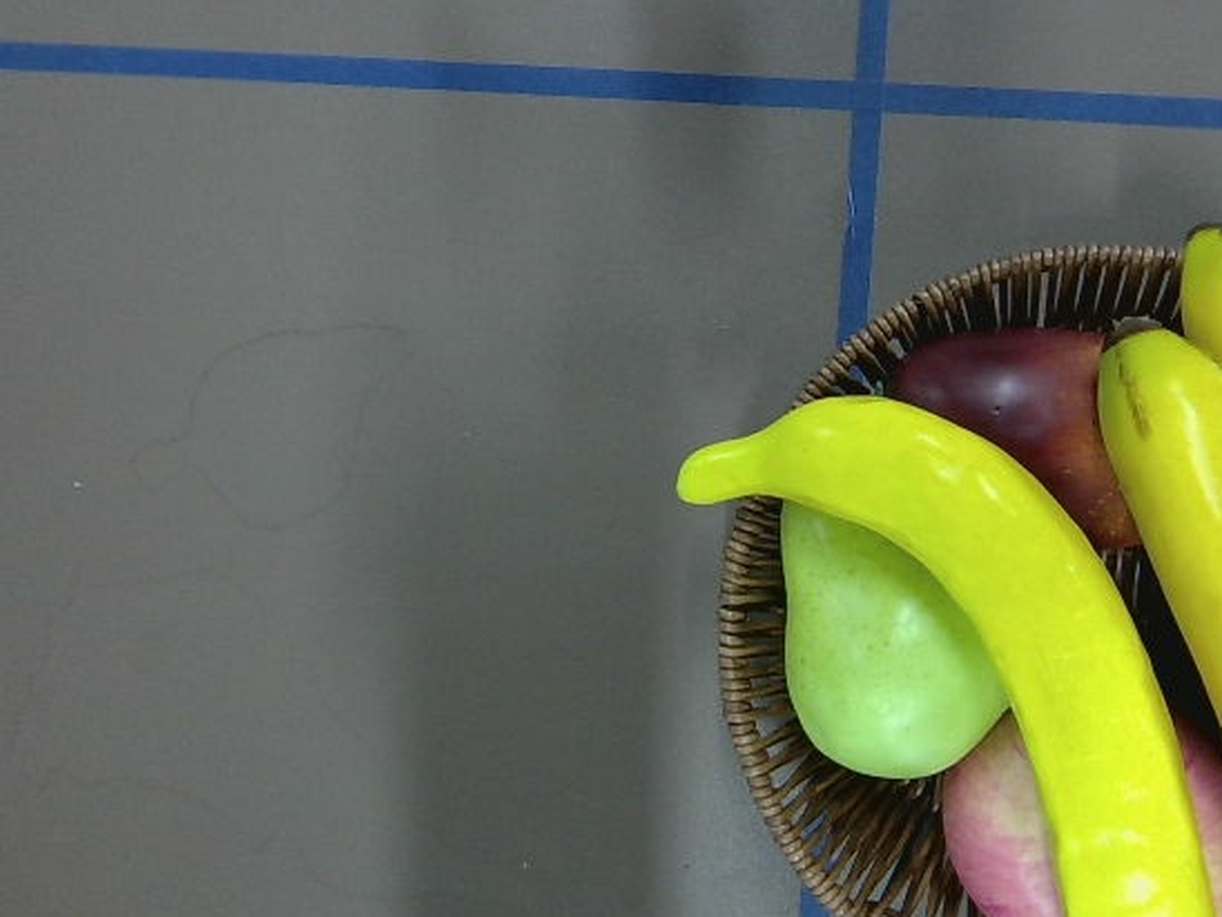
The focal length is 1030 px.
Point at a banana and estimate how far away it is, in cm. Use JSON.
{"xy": [879, 462], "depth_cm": 26.5}
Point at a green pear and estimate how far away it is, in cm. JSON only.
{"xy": [895, 686], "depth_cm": 27.5}
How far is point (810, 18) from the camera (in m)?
0.358
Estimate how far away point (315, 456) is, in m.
0.363
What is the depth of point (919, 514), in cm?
26.0
